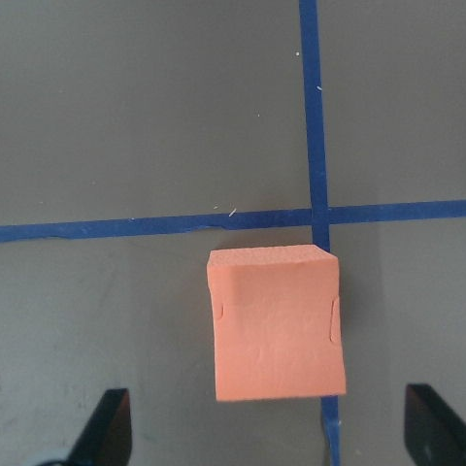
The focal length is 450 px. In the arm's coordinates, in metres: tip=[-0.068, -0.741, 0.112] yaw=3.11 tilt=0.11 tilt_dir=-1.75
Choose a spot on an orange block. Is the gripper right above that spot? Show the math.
Orange block: at (275, 295)
Spot straight below the gripper: (257, 361)
Gap right in the image ≈ 0.009 m
Gap up in the image ≈ 0.030 m
Image right, in the arm's axes = (cos(yaw), sin(yaw)) = (cos(3.11), sin(3.11)) = (-1.000, 0.032)
Image up, in the arm's axes = (-sin(yaw), cos(yaw)) = (-0.032, -1.000)
Move = gap right × image right + gap up × image up = 0.009 × (-1.000, 0.032) + 0.030 × (-0.032, -1.000) = (-0.010, -0.030) m
New position = tip + move = (-0.068, -0.741) + (-0.010, -0.030) = (-0.078, -0.771) m
Length of the move = √((-0.010)² + (-0.030)²) = 0.032 m
Lined up (within 0.02 m)? 0.032 ≥ 0.02, so no
